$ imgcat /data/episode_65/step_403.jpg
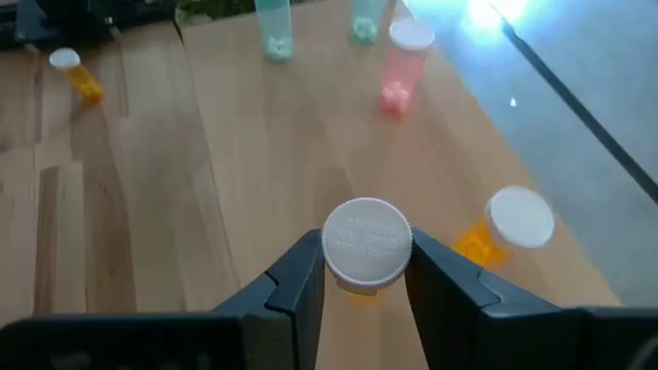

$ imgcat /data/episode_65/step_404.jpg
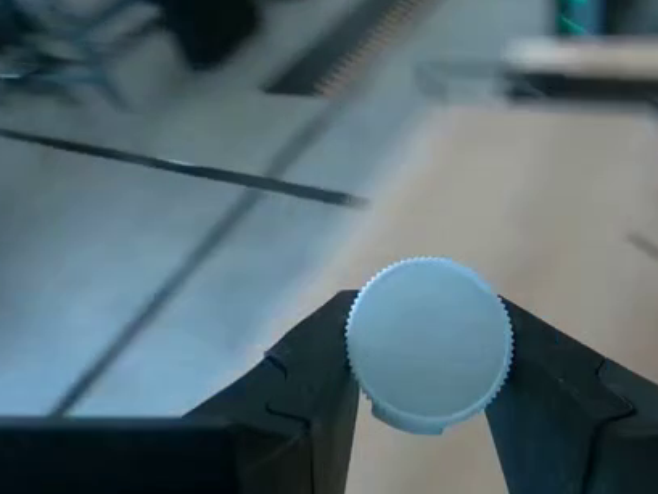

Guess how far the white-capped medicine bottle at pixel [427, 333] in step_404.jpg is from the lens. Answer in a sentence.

That's 0.080 m.

